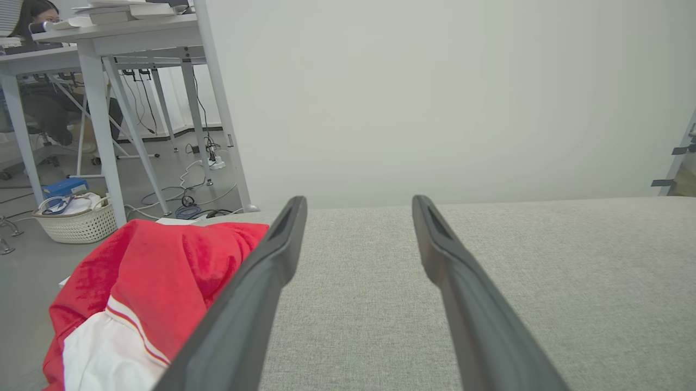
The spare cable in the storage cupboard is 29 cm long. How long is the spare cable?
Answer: 29 cm
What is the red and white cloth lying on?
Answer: It is lying on a light grey, fabric-like surface.
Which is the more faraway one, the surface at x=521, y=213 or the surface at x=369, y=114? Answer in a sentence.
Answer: Out of the surface at x=521, y=213 and the surface at x=369, y=114, the one further from the camera is the surface at x=369, y=114.
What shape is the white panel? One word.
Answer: Rectangular
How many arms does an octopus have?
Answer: Eight arms
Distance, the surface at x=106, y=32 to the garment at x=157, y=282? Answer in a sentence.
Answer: Between the surface at x=106, y=32 and the garment at x=157, y=282, the distance is 0.871 m.
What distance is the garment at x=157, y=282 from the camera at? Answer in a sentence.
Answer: The depth of the garment at x=157, y=282 is 0.230 m.
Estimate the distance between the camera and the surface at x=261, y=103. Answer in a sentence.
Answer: By my estimate, the surface at x=261, y=103 is 0.654 m from the camera.
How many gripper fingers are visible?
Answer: Two fingers
